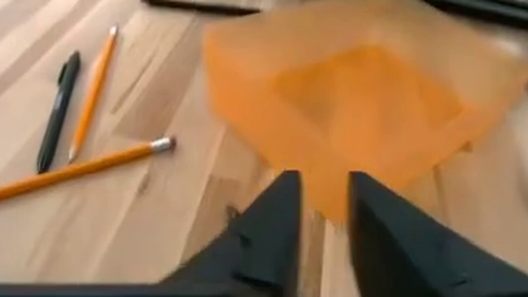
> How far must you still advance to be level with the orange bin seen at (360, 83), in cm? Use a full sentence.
Moving straight along its axis, the tool tip reaches the level of the orange bin seen at (360, 83) after 36.3 centimeters.
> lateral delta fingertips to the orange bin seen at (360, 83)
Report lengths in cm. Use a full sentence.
To line the gripper up with the orange bin seen at (360, 83), it needs to move 6.2 centimeters right.
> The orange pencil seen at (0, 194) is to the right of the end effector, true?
no
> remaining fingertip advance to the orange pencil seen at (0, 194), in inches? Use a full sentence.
In the gripper's forward direction, the gap from the tips to the orange pencil seen at (0, 194) measures 6.4 inches.
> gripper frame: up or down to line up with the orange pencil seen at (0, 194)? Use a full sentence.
To aim directly at the orange pencil seen at (0, 194), the end effector must shift, in its own frame, down.
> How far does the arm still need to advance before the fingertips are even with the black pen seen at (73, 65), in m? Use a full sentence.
Along where the gripper points, the separation between its tips and the black pen seen at (73, 65) is 0.301 meters.
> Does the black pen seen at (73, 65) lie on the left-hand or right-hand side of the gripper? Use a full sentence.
Horizontally, the black pen seen at (73, 65) is offset from the gripper to the left.
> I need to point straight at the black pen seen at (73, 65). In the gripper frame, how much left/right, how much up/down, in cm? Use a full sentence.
To line the gripper up with the black pen seen at (73, 65) in its own frame, it should move 20.1 centimeters left and 4.3 centimeters down.
